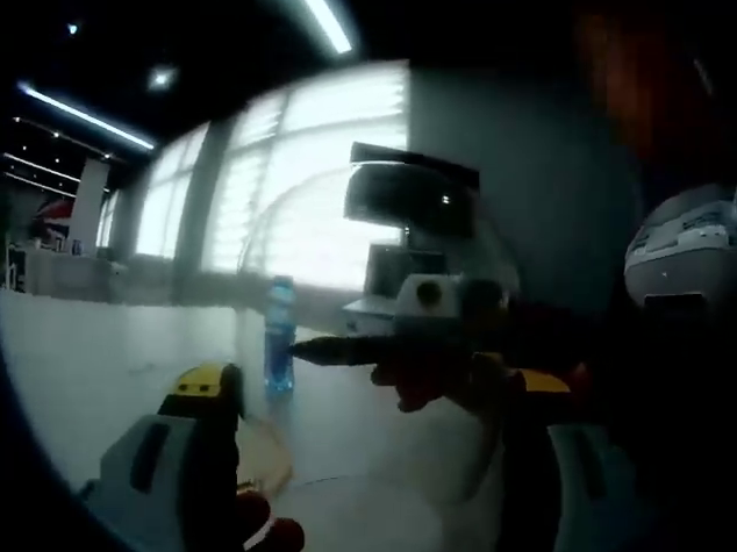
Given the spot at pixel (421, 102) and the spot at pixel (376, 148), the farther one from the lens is the spot at pixel (421, 102).
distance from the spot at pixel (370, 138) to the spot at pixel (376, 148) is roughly 0.52 meters
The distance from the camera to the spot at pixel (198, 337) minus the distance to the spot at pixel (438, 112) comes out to -0.64 meters.
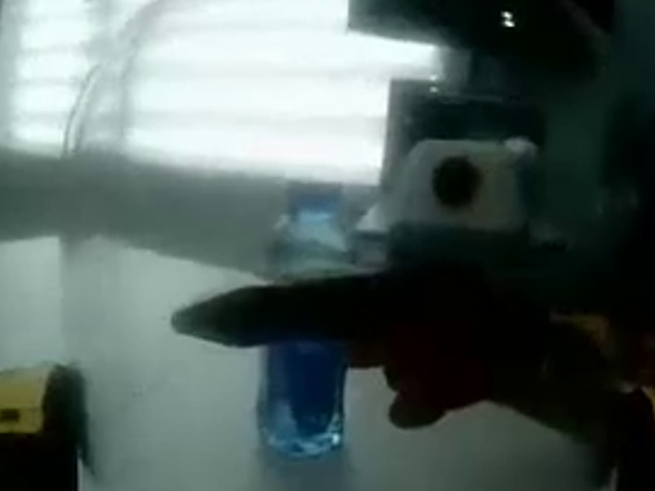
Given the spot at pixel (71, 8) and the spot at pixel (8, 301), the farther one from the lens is the spot at pixel (71, 8).
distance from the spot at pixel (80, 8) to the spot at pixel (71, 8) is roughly 0.05 meters
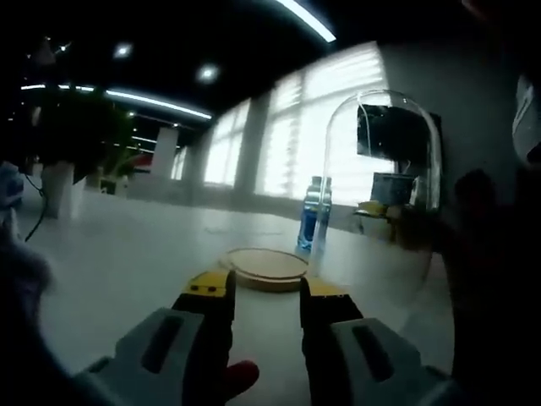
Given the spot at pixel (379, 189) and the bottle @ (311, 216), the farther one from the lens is the spot at pixel (379, 189).
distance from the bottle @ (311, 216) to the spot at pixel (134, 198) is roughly 1.04 meters
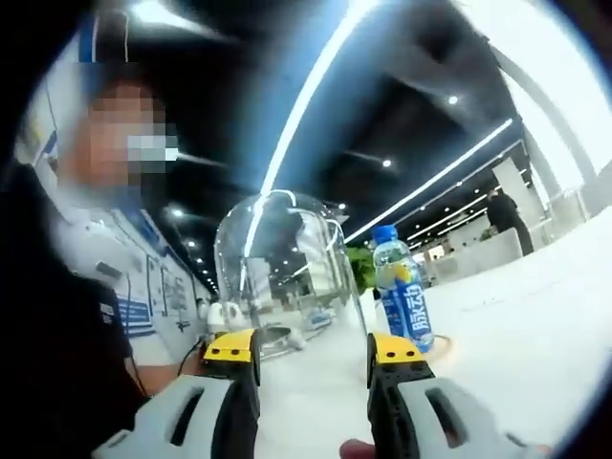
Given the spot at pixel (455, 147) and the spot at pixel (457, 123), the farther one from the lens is the spot at pixel (455, 147).
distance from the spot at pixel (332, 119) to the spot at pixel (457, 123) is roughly 2.20 meters
